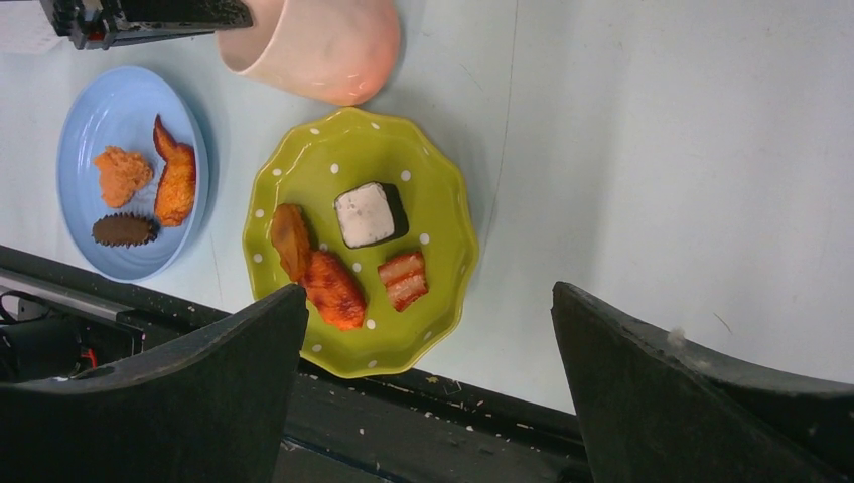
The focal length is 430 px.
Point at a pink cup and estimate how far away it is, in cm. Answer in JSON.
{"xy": [318, 47], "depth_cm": 25.0}
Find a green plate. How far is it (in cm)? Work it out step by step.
Pixel: (357, 148)
Endpoints: (278, 146), (445, 336)
Apparent size = sqrt((445 - 278)^2 + (336 - 146)^2) = 253 px
Actual size ≈ 19.1 cm
Distance = focal length * actual size / apparent size = 430 * 19.1 / 253 = 32.5 cm
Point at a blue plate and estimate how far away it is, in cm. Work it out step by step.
Pixel: (117, 106)
Endpoints: (132, 67), (132, 281)
Apparent size = 281 - 67 = 214 px
Actual size ≈ 19.6 cm
Distance = focal length * actual size / apparent size = 430 * 19.6 / 214 = 39.4 cm
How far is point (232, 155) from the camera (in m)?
0.381
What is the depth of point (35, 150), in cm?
49.3
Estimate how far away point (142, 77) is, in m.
0.390
